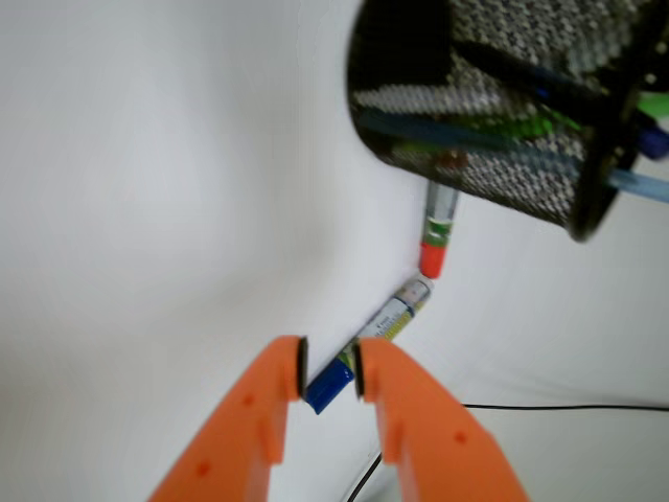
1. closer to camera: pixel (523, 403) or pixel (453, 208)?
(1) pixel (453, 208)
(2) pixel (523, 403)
(1)
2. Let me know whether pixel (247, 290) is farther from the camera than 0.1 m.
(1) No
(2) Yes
(2)
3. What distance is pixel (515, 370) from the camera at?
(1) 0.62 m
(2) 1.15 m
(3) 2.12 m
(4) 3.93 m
(1)
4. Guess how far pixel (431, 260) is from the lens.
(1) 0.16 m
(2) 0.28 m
(2)
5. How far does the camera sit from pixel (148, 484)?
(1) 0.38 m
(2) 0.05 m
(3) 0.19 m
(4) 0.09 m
(3)
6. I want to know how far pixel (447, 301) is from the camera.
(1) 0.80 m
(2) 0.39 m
(2)
